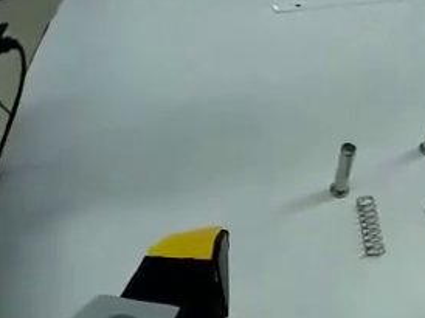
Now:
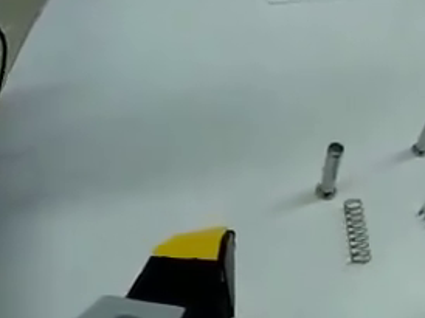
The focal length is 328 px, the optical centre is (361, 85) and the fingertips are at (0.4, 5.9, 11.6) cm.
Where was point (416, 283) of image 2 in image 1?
out of view
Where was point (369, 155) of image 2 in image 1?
[380, 155]
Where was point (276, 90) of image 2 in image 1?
[285, 97]
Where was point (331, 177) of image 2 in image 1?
[344, 176]
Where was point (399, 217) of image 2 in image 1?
[409, 213]
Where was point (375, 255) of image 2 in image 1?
[388, 248]
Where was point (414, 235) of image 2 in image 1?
[424, 229]
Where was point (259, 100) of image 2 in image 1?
[269, 106]
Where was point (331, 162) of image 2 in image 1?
[344, 161]
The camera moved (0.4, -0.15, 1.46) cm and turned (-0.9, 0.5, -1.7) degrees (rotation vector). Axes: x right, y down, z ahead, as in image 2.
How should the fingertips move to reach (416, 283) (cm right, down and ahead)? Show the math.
Same point in image 1: out of view, so can't triangulate
Estimated depth ≈ 21.4 cm
Right of the camera ≈ 4.2 cm
Down from the camera ≈ 15.0 cm
From the fingertips = (right, down, depth) - fingertips = (4.2, 15.0, 21.4) - (0.4, 5.9, 11.6) = (3.8, 9.1, 9.8) cm
Would the fingertips close on that exact spot? no
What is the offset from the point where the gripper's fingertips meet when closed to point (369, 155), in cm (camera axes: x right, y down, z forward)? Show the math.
Same point in image 1: (380, 155)
Lens distortion: small
With the camera's turn undone = (380, 155) rotated by (0.9, -0.5, 1.7) degrees = (375, 150)
Shift in x = 375 - 369 = 6 px, too small to triangulate
Estimated depth ≈ 31.0 cm
Right of the camera = (x - centre x) * depth / focal length = (369 - 361) * 31.0 / 328 = 0.8 cm
Down from the camera = (y - centre y) * depth / focal length = (155 - 85) * 31.0 / 328 = 6.6 cm
From the fingertips = (right, down, depth) - fingertips = (0.8, 6.6, 31.0) - (0.4, 5.9, 11.6) = (0.4, 0.7, 19.4) cm
Would the fingertips close on that exact spot? no
